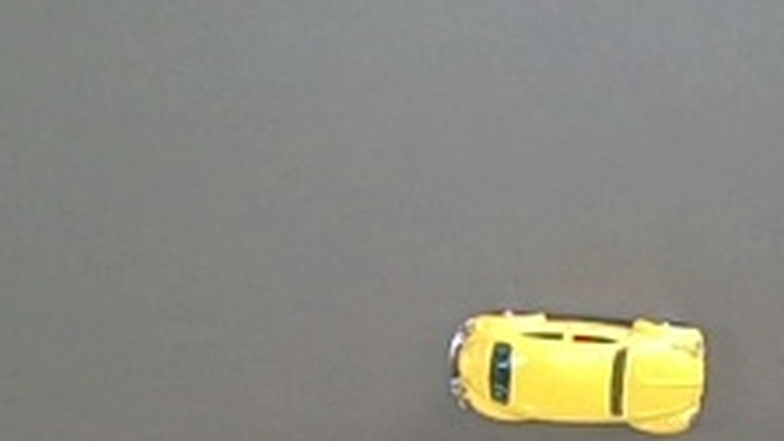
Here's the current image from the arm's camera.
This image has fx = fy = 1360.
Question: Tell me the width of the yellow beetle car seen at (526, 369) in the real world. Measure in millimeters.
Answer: 45 millimeters

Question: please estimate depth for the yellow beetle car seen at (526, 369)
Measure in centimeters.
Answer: 56.9 centimeters

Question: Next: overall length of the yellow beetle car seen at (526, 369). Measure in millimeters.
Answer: 109 millimeters

